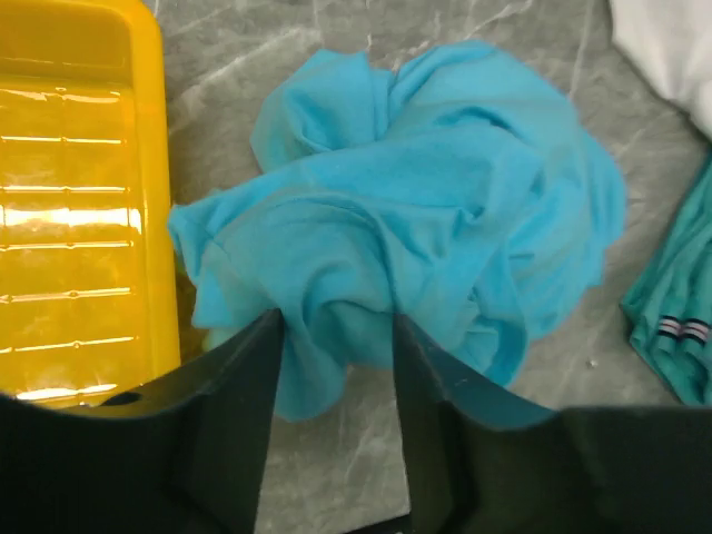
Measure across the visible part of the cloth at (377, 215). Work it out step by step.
True size ≈ 20.6 cm
Edges: (261, 111), (526, 349)
Size in pixels = √((526 - 261)² + (349 - 111)²) = 356 px
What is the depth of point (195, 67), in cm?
24.4
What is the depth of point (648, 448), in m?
0.031
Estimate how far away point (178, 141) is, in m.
0.239
